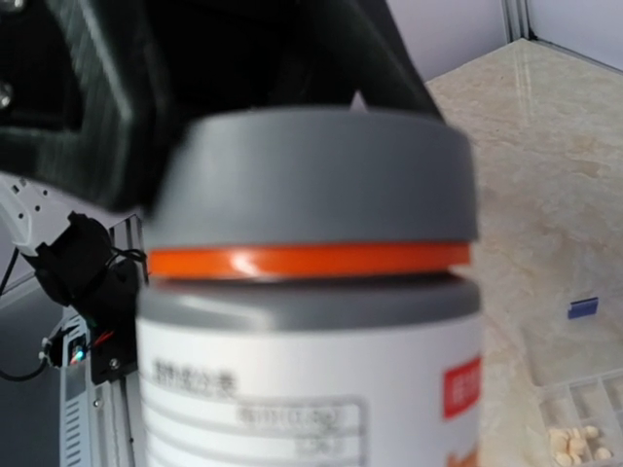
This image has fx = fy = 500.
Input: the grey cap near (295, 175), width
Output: 0.015 meters
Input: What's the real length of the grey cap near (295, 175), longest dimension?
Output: 0.041 meters
